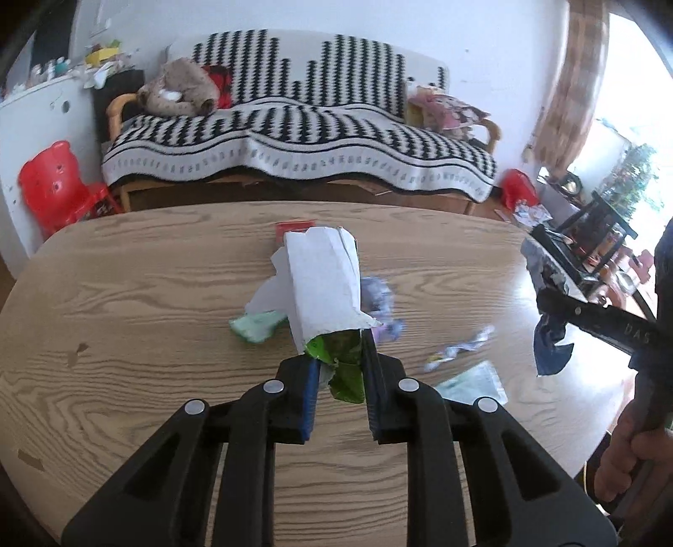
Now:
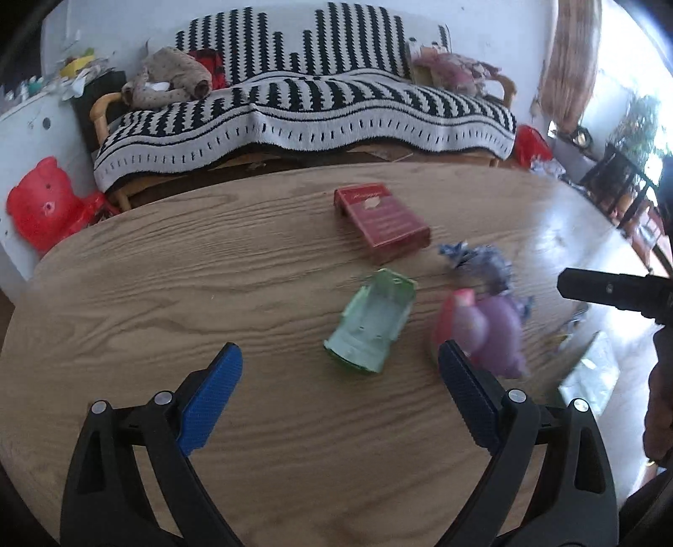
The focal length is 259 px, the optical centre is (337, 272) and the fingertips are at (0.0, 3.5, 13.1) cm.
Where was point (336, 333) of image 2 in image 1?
[242, 316]
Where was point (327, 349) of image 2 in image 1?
[232, 326]
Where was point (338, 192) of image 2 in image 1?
[277, 226]
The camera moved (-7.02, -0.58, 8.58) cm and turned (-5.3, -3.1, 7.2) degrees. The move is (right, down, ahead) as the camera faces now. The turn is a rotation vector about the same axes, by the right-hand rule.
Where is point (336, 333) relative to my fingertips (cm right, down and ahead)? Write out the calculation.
In image 1: (242, 316)
Lens distortion: too large to triangulate
Depth ≈ 14.7 cm
Right of the camera = (x − centre x) × depth ÷ focal length = (336 − 337) × 14.7 ÷ 259 = -0.1 cm
Down from the camera = (y − centre y) × depth ÷ focal length = (333 − 272) × 14.7 ÷ 259 = 3.5 cm
From the fingertips = (right, down, depth) − fingertips = (-0.1, 3.5, 14.7) − (0.0, 3.5, 13.1) = (-0.1, 0.0, 1.6) cm
Would closing now pinch that exact spot? no
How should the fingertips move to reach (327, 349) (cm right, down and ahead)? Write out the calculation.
In image 1: (232, 326)
Lens distortion: too large to triangulate
Depth ≈ 13.9 cm
Right of the camera = (x − centre x) × depth ÷ focal length = (327 − 337) × 13.9 ÷ 259 = -0.5 cm
Down from the camera = (y − centre y) × depth ÷ focal length = (349 − 272) × 13.9 ÷ 259 = 4.1 cm
From the fingertips = (right, down, depth) − fingertips = (-0.5, 4.1, 13.9) − (0.0, 3.5, 13.1) = (-0.5, 0.6, 0.8) cm
Would closing now pinch that exact spot? maybe
